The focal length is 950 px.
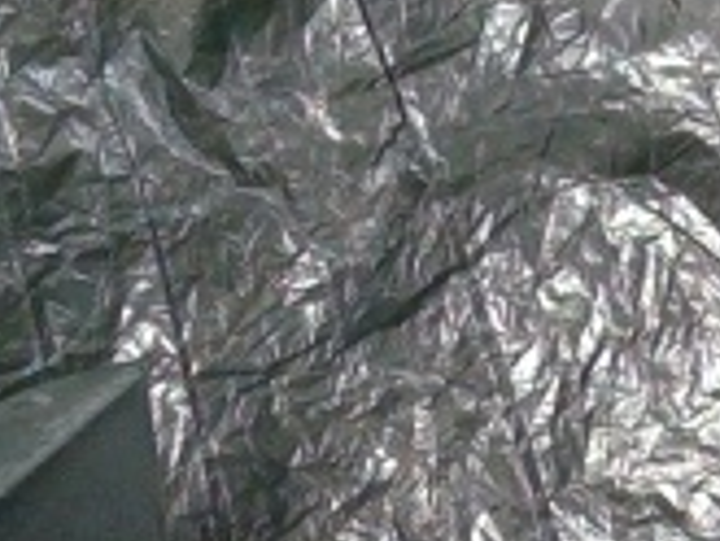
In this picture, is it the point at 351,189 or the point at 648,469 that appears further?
the point at 351,189

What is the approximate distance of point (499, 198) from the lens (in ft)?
0.42

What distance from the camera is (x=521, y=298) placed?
119 mm

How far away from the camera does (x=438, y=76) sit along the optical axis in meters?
0.14

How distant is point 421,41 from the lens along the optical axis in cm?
14.5

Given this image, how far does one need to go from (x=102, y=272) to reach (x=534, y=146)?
6.0 cm

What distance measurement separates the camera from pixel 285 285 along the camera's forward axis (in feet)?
0.41

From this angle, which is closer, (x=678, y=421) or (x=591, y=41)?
(x=678, y=421)

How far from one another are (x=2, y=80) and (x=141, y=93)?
2.1cm

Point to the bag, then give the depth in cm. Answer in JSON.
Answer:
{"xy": [578, 364], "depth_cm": 11.3}

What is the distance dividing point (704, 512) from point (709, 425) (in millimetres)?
11

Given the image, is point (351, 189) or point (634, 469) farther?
point (351, 189)

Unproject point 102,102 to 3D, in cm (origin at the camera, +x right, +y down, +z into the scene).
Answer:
(-3.5, -2.3, 14.5)

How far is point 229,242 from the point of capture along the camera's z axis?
0.13 meters

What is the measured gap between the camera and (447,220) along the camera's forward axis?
0.420ft

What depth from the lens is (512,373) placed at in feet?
0.37

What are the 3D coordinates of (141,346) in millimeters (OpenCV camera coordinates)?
(-26, 10, 125)
